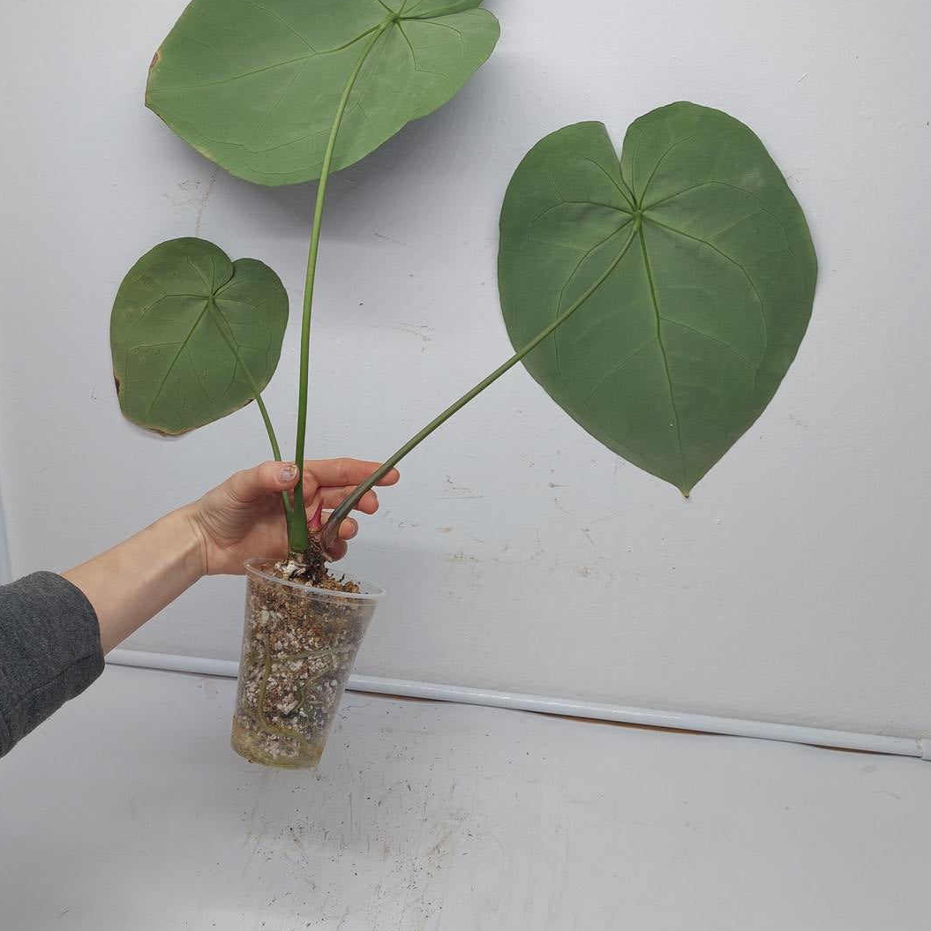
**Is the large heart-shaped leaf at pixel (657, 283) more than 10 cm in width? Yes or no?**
yes

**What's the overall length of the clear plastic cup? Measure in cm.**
My estimate is 12.1 cm.

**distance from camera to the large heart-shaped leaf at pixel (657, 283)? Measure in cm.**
That's 98.1 cm.

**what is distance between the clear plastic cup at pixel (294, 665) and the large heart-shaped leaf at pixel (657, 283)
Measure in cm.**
I'd say 37.8 cm.

